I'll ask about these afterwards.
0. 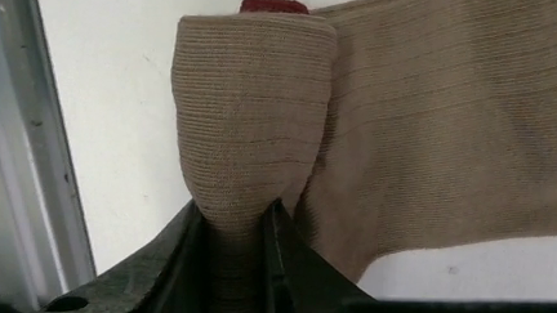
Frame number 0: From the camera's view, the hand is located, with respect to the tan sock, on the left.
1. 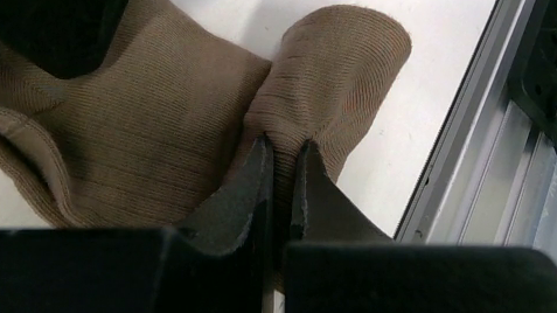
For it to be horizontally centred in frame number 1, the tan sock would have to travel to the right.
